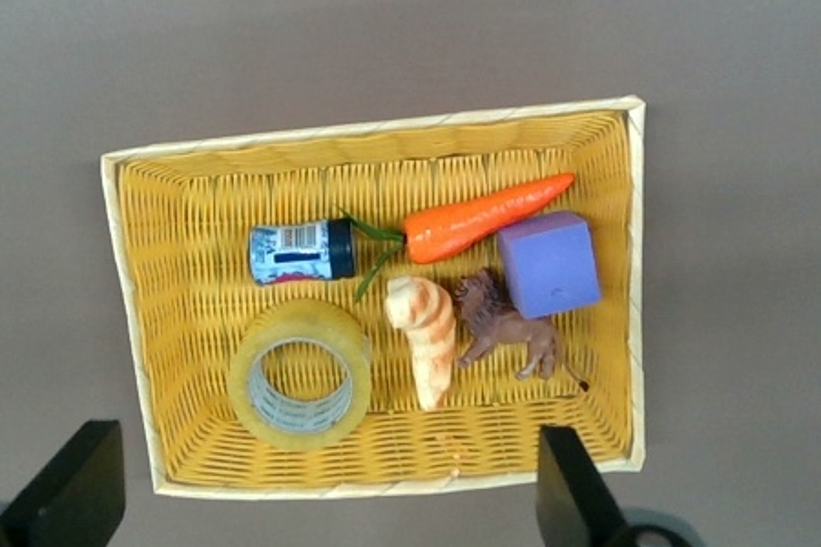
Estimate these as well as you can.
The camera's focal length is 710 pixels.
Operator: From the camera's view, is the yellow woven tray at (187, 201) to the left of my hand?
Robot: Yep.
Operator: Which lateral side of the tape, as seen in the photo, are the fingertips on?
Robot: right
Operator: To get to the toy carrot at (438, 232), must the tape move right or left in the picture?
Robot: right
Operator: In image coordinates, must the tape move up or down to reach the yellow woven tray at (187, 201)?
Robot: up
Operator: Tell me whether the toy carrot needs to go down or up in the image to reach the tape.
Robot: down
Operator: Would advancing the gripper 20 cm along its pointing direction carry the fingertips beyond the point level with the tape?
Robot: Nope.
